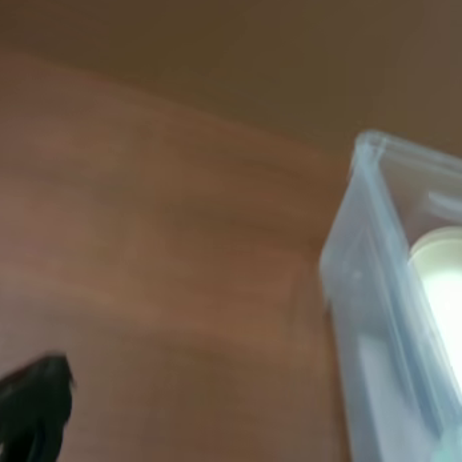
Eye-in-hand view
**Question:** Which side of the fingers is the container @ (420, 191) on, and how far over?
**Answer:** Roughly 0.137 meters right for the container @ (420, 191).

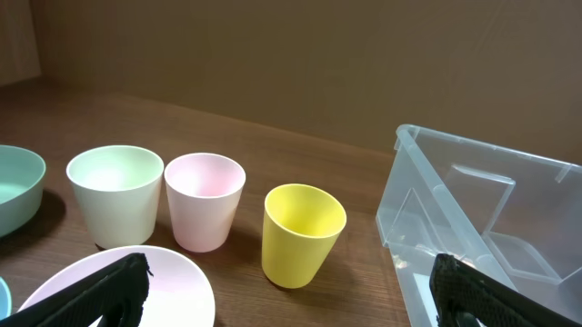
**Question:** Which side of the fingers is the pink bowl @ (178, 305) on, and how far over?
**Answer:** Roughly 0.090 meters left for the pink bowl @ (178, 305).

